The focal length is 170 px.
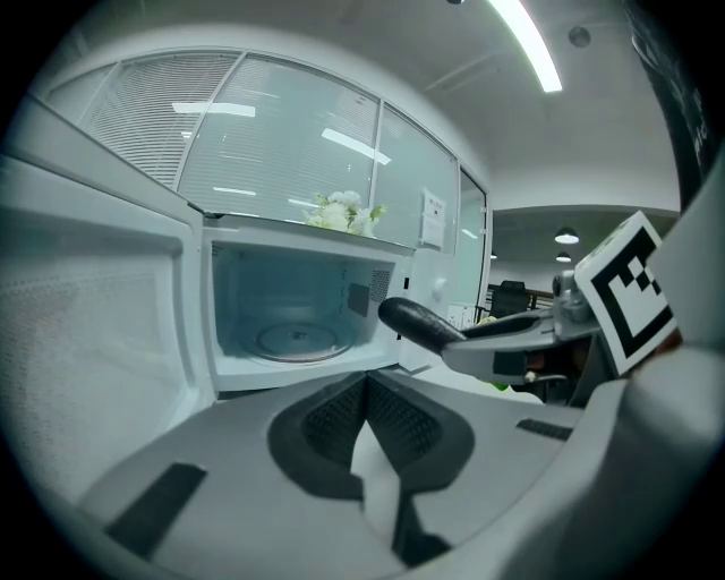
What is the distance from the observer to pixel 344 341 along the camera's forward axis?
35.5 cm

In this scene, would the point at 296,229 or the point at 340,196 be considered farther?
the point at 340,196

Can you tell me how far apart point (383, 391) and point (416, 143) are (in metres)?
1.749

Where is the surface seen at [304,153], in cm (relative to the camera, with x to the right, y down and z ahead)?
(-33.0, -75.4, 77.3)

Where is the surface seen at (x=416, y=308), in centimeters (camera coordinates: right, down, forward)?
(5.8, 2.2, 18.3)

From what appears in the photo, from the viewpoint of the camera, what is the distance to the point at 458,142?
1496 mm

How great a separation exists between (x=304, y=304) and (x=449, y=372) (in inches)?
16.88

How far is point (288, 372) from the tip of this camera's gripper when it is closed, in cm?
18.3

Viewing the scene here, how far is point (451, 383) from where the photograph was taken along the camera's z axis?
29.5 cm

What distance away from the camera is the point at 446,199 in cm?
144.6

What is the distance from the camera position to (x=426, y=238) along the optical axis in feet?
4.416

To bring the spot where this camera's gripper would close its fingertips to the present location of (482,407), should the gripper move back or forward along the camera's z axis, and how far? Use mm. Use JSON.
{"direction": "back", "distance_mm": 59}

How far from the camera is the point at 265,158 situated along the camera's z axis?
0.681 meters

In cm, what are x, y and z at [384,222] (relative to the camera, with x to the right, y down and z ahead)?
(14.1, -45.1, 110.8)

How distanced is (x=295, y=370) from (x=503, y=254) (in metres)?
4.323

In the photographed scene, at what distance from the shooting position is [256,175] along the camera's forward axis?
0.679 meters

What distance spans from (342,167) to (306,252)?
957 mm

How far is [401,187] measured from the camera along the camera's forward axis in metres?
1.141

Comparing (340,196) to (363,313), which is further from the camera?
(363,313)

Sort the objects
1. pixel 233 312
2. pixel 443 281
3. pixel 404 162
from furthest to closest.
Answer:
pixel 404 162 → pixel 233 312 → pixel 443 281

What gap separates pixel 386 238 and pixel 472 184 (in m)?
1.744

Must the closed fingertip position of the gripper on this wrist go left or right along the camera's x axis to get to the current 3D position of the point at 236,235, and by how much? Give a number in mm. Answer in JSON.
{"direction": "left", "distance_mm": 162}

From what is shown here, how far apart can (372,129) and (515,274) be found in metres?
3.760

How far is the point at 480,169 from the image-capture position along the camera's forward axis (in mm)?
1816

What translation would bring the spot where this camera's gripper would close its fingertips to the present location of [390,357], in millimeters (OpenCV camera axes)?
(45, 83, 216)

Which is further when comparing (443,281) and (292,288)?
(292,288)

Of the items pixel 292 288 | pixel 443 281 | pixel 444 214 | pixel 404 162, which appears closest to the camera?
pixel 443 281
